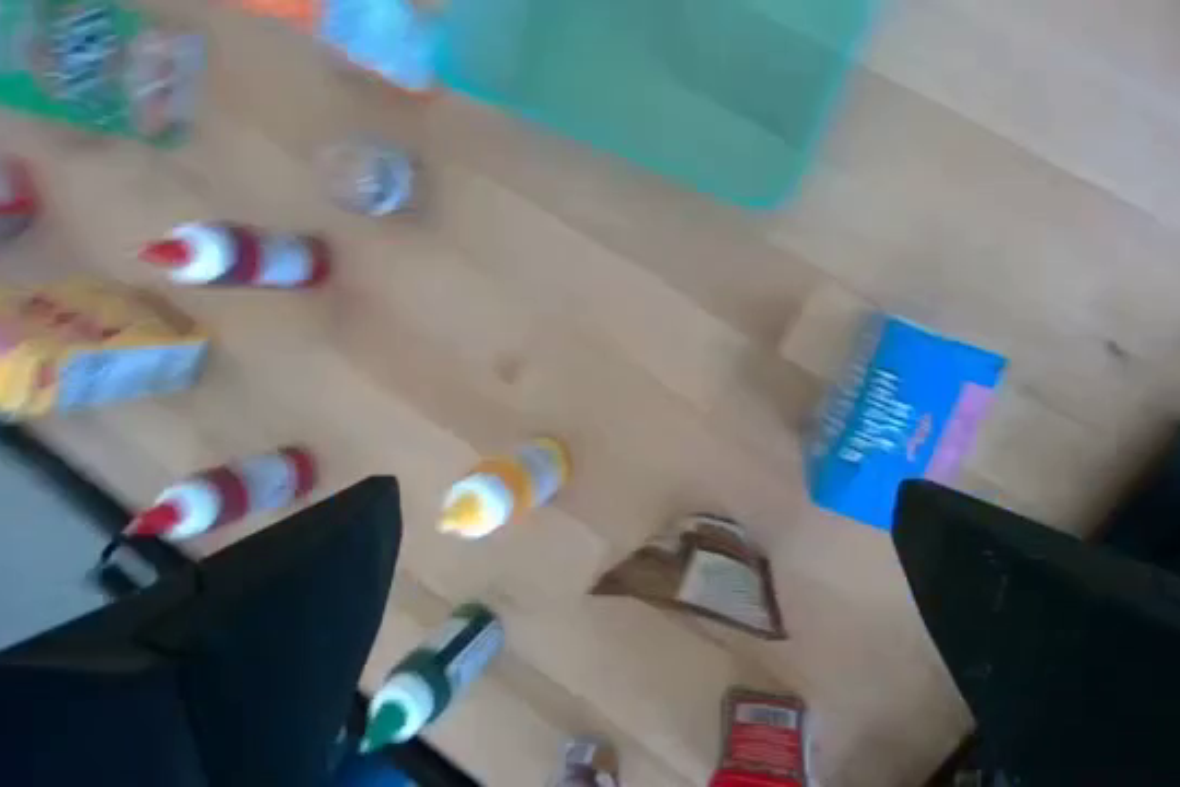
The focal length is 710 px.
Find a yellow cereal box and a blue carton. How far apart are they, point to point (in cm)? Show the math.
Yellow cereal box: pixel (71, 346), depth ≈ 37.5 cm
Blue carton: pixel (894, 423), depth ≈ 24.1 cm
Offset across the image ≈ 38.1 cm
Depth offset = 37.5 - 24.1 = 13.4 cm
Distance = √(offset across the image² + depth offset²) = √(38.1² + 13.4²) = 40.4 cm
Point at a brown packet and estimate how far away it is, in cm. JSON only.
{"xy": [695, 571], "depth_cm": 32.7}
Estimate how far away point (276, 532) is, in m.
0.084
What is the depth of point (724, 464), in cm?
38.5
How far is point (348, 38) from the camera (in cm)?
32.7
